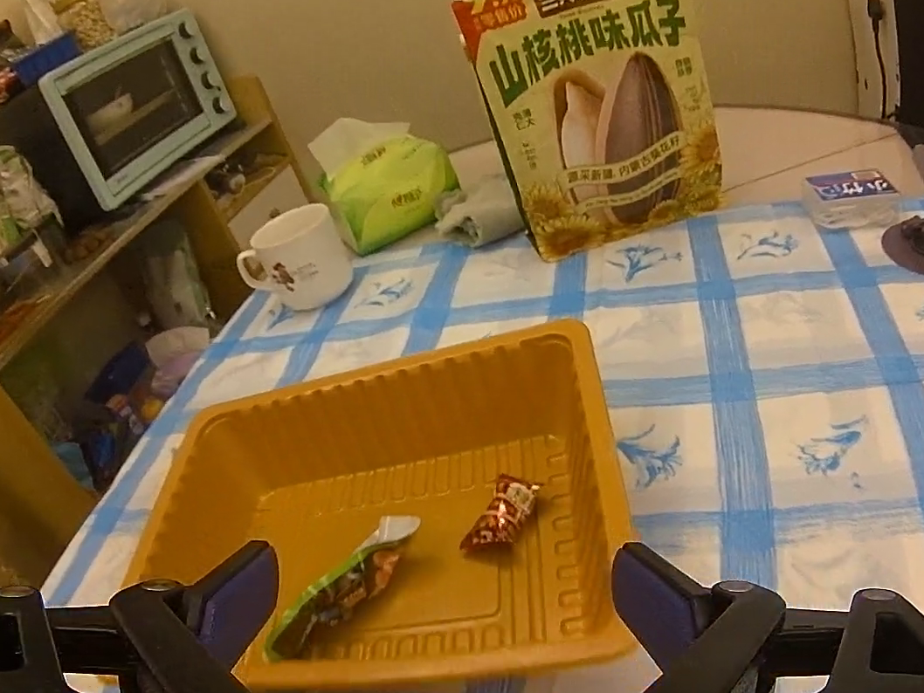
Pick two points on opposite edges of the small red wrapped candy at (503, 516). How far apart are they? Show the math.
Real size ≈ 4.4 cm
Edge pixels: (486, 548), (524, 480)
Size in pixels = √((524 − 486)² + (548 − 480)²) = 78 px
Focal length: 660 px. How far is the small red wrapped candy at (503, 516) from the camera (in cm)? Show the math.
Depth = focal length × real size / size in pixels = 660 × 4.4 / 78 = 37.2 cm
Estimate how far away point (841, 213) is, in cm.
46.8
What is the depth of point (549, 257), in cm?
57.4
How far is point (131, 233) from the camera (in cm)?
100.5
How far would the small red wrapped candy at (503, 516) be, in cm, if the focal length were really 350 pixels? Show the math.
Depth = focal length × real size / size in pixels = 350 × 4.4 / 78 = 19.7 cm
